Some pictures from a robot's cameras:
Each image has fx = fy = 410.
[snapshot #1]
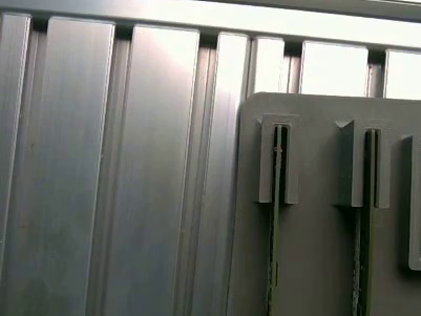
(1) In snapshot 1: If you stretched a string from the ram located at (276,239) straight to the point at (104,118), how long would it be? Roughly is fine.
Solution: 4 inches
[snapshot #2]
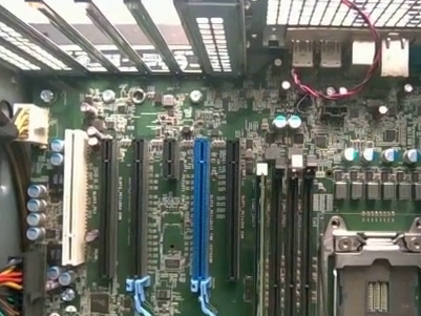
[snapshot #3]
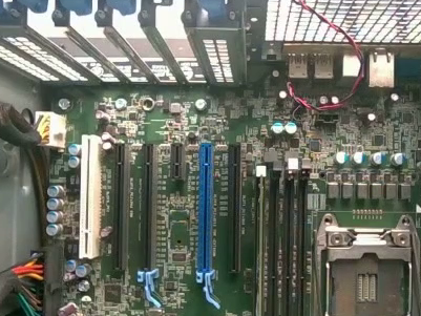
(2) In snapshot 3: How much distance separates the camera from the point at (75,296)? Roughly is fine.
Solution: 12 inches
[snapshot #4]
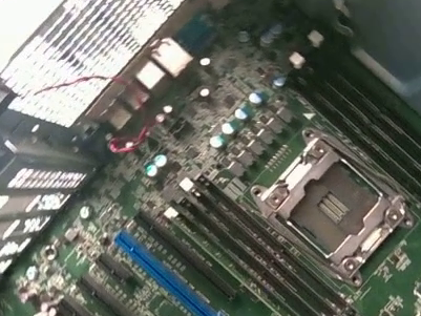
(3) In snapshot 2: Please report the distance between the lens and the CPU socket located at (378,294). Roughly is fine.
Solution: 10 inches
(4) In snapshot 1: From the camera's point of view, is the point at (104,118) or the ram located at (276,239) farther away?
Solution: the point at (104,118)
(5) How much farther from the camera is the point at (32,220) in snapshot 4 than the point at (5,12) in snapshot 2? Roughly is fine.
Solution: 3 inches
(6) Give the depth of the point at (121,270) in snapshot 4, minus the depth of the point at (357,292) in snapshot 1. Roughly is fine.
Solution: 5 inches
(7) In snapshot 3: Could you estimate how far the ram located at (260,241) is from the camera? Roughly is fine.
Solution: 11 inches
